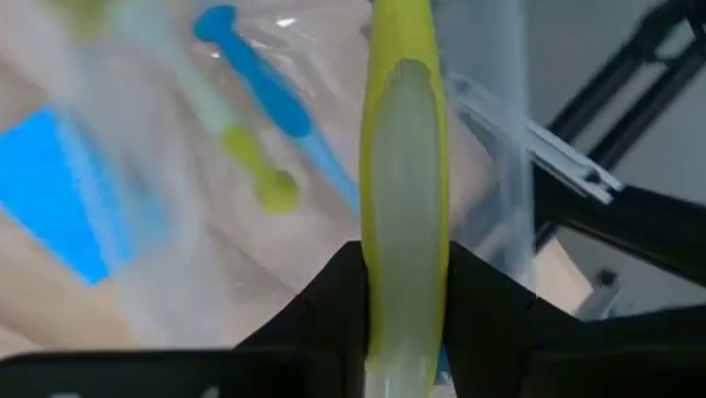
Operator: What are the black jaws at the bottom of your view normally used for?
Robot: Gripping and holding objects
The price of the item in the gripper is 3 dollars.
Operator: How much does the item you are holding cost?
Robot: 3 dollars
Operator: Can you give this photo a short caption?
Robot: Gripper holding a yellow-green handled item
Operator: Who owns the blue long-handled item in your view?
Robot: I can't tell who owns it from the photo.
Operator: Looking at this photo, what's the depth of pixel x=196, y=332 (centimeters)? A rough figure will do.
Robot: 34
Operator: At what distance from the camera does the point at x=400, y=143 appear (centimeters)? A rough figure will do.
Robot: 9
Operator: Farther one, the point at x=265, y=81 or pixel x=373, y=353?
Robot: point at x=265, y=81
